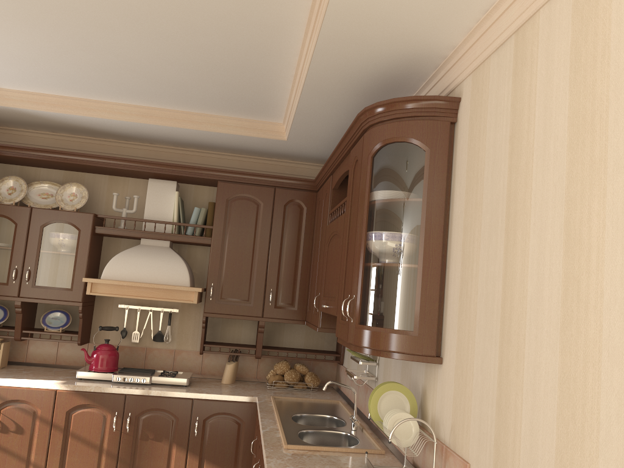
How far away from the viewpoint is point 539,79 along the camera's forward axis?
1.52 m

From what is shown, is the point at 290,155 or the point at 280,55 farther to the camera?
the point at 290,155

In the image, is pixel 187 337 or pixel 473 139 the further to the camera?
pixel 187 337

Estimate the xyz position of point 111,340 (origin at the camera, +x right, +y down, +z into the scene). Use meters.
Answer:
(-1.44, 0.77, 3.87)

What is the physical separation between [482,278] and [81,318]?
9.31 ft

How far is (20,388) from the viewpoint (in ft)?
10.5

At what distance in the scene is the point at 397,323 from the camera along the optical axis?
6.78 feet

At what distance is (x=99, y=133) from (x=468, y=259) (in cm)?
294

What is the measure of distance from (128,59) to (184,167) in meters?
1.09

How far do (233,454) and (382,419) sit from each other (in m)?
1.56

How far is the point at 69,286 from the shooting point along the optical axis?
360 cm

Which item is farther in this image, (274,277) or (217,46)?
(274,277)

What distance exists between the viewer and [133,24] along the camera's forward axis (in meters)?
2.36

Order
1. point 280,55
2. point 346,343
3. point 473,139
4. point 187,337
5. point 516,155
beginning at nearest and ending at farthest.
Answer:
point 516,155 < point 473,139 < point 346,343 < point 280,55 < point 187,337

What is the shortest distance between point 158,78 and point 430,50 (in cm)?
155

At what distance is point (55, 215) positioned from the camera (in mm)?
3618

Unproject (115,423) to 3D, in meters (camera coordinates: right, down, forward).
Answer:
(-1.18, 1.14, 3.24)

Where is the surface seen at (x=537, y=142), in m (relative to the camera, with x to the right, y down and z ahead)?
(0.62, -0.25, 1.49)

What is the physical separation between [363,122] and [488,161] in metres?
0.72

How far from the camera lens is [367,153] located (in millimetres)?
2297

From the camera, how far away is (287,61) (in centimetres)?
259

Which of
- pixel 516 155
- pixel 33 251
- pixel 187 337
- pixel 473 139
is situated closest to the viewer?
pixel 516 155
